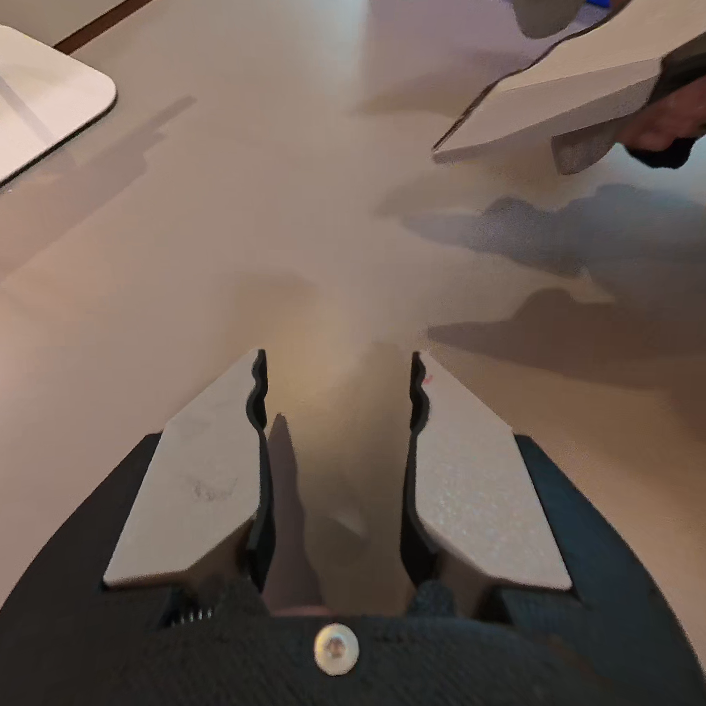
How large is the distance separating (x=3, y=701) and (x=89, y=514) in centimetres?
2.9

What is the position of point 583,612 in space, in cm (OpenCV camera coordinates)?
(3.5, 4.0, 5.5)

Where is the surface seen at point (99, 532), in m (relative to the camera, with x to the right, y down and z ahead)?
(-0.046, 0.033, 0.064)

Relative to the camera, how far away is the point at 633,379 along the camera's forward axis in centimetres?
18.9

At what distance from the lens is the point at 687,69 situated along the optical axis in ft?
0.386

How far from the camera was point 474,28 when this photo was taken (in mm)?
335

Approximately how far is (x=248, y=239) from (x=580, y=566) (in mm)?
217

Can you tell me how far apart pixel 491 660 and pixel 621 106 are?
0.155 meters

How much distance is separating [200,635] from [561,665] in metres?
0.048

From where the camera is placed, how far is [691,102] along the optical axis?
167 millimetres

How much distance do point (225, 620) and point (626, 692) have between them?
0.054 metres

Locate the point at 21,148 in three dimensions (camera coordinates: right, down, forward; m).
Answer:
(-0.216, -0.130, 0.253)

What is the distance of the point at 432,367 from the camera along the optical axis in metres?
0.119

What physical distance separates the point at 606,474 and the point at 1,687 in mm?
200

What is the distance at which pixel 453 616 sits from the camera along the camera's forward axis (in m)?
0.054

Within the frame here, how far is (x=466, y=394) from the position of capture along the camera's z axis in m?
0.107

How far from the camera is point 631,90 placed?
0.123m

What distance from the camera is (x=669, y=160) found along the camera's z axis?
0.694 feet
